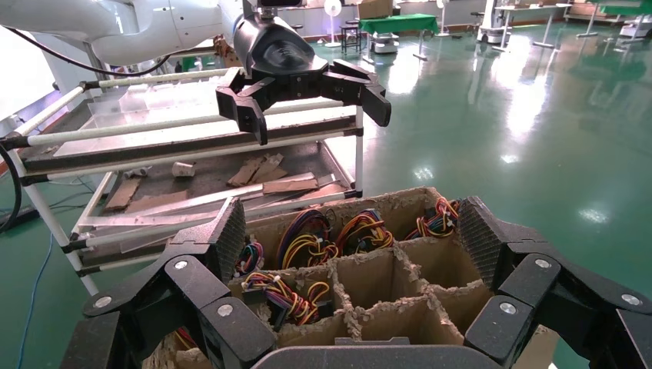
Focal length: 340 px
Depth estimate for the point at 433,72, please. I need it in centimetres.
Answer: Its depth is about 483.8cm.
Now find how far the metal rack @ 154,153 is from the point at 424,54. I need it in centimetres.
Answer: 568.6cm or so.
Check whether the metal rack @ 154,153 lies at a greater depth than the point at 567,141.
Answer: No
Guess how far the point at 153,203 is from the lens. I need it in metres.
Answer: Roughly 1.450m from the viewpoint.
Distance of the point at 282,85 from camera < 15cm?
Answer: No
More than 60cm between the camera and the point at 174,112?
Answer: Yes
